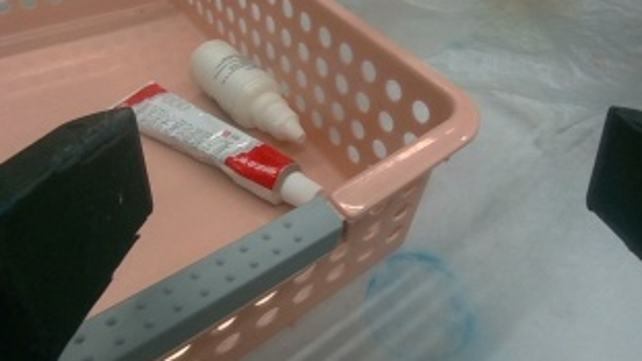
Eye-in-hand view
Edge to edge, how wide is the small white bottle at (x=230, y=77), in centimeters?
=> 2.9
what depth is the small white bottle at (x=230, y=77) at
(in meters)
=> 0.234
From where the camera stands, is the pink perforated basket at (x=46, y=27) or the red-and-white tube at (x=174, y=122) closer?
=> red-and-white tube
